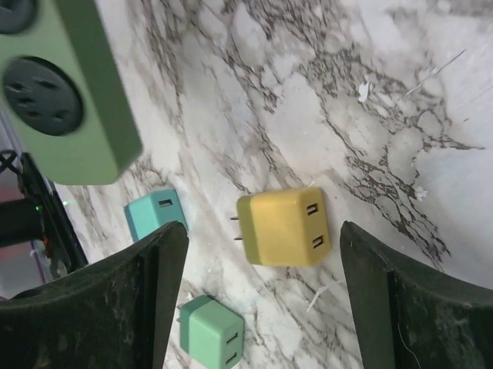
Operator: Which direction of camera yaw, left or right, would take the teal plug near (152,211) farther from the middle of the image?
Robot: right
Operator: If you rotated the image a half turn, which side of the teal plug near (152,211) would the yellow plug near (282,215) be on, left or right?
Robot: left
